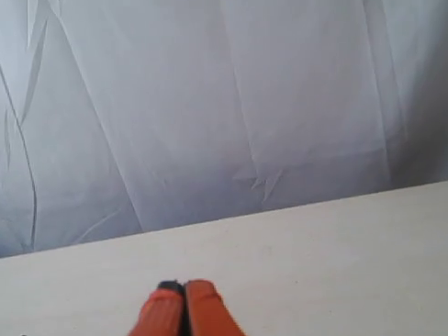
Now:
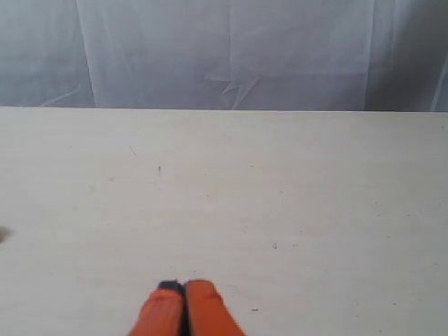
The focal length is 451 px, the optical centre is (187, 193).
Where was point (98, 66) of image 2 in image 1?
[135, 187]
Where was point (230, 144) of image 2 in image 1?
[272, 257]
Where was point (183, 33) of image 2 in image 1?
[205, 147]
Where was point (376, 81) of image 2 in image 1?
[396, 152]
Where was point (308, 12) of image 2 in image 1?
[316, 108]
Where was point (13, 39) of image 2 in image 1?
[57, 180]
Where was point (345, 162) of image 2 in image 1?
[384, 262]
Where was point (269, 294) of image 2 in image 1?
out of view
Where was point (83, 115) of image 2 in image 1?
[132, 244]
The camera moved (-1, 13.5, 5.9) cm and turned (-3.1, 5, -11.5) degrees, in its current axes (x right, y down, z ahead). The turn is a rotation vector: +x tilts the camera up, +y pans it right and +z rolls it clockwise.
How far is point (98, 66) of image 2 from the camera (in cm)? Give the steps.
Match in image 1: (135, 187)
Lens distortion: small
Corrected for the turn = (135, 187) rotated by (3.1, -5, 11.5) degrees = (99, 148)
Disparity in y = 148 - 66 = 82 px
Pixels from centre = 148 - 193 = -45 px
Depth = (focal length * move down - pixels from centre * move ahead) / disparity = (451 * 13.5 - (-45) * 5.9) / 82 = (6088.5 - (-265.5)) / 82 = 6354 / 82 = 77.5 cm
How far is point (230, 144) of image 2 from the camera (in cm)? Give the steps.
Match in image 1: (272, 257)
Lens distortion: small
Corrected for the turn = (272, 257) rotated by (3.1, -5, 11.5) degrees = (220, 243)
Disparity in y = 243 - 144 = 99 px
Pixels from centre = 243 - 193 = 50 px
Depth = (focal length * move down - pixels from centre * move ahead) / disparity = (451 * 13.5 - 50 * 5.9) / 99 = (6088.5 - 295) / 99 = 5793.5 / 99 = 58.5 cm
